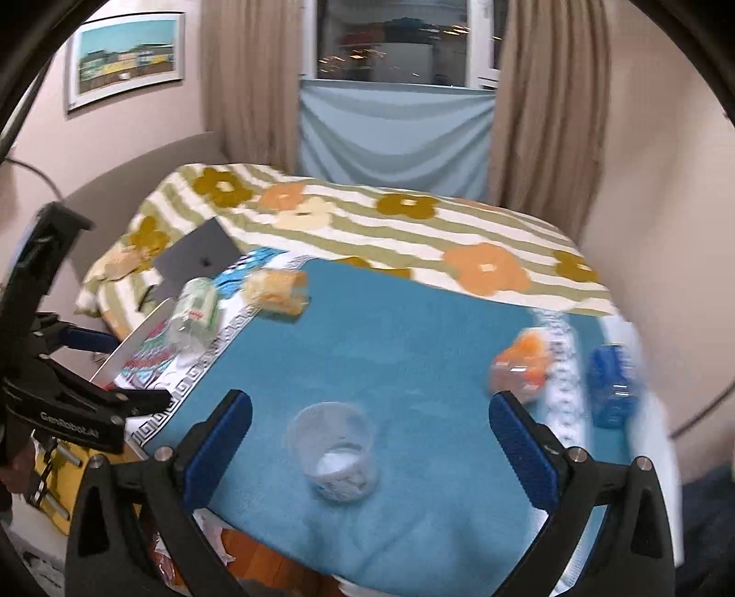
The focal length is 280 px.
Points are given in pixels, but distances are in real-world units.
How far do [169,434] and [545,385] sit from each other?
44.5cm

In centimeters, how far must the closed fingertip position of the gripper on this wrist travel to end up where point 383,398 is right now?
16.9

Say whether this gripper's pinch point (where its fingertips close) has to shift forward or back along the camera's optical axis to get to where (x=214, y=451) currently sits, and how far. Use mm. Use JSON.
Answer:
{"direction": "back", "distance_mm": 56}

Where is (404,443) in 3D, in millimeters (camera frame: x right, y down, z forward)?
(33, 125, 250)

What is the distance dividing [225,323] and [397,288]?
10.30 inches

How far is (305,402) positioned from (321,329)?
108 mm

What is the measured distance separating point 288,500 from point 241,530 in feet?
0.182

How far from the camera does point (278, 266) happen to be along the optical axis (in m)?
0.475

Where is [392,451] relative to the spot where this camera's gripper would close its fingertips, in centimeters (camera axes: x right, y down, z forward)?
(2.1, 9.4, 11.5)

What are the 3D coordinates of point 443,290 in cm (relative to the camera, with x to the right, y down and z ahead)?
(11.7, -3.5, 43.1)

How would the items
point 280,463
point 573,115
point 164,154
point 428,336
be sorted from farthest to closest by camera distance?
point 164,154
point 573,115
point 428,336
point 280,463

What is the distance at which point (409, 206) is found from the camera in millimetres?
1073

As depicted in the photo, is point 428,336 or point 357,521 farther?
point 428,336

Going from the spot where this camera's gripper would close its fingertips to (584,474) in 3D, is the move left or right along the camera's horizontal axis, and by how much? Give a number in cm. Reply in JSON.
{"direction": "right", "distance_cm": 5.9}

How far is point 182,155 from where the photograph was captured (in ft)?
3.641

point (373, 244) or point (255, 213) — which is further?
point (255, 213)

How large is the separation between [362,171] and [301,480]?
1.602 meters

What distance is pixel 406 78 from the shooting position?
1.089 metres

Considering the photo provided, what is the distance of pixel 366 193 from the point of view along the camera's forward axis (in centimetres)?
114.9

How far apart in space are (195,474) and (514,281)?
2.794ft

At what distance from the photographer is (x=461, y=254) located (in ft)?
2.795

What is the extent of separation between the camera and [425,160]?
136.4cm

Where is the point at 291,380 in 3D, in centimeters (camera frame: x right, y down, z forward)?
(-8.8, 7.5, 30.3)

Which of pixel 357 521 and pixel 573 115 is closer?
pixel 357 521

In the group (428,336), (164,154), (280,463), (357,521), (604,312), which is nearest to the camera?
(357,521)

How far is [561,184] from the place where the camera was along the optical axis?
1.089m

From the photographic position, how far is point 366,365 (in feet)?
1.053
